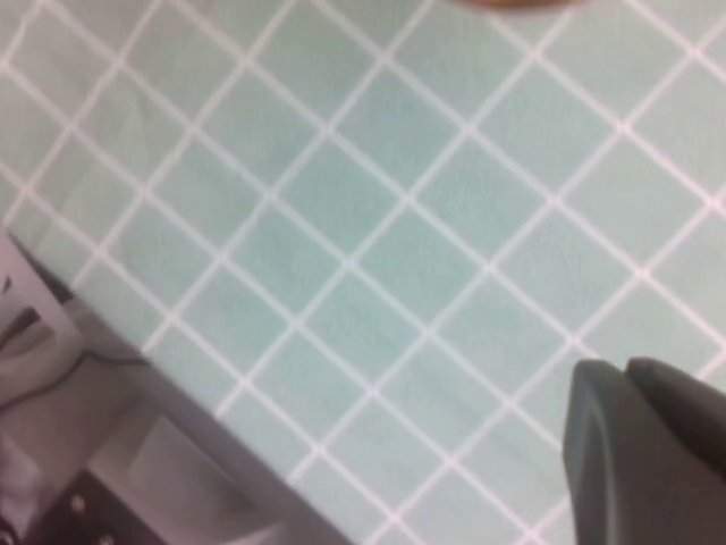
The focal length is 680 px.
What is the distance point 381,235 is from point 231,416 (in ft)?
0.374

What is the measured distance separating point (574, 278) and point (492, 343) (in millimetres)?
45

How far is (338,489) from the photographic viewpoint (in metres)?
0.325

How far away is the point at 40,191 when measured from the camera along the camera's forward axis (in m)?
0.338

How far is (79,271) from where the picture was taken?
33.9 centimetres

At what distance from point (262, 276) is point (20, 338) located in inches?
5.09

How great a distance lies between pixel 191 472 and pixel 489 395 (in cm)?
15.0

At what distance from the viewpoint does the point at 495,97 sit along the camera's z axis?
0.294 meters

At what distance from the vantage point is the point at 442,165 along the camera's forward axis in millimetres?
301

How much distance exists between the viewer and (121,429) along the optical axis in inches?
13.48

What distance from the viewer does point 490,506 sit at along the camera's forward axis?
31.2cm

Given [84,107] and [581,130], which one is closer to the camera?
[581,130]

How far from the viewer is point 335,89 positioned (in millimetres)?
306

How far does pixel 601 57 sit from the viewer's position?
284mm

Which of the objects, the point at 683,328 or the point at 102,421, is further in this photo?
the point at 102,421

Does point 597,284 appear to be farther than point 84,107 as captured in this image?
No

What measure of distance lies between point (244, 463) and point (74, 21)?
8.87 inches

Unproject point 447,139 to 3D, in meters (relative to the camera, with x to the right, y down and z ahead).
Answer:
(0.041, -0.062, 0.299)

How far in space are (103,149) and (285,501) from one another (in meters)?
0.190

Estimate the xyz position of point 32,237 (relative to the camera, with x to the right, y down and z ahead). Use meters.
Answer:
(-0.159, -0.021, 0.342)

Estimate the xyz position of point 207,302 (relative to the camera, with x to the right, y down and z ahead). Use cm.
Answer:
(-7.0, 1.1, 32.8)
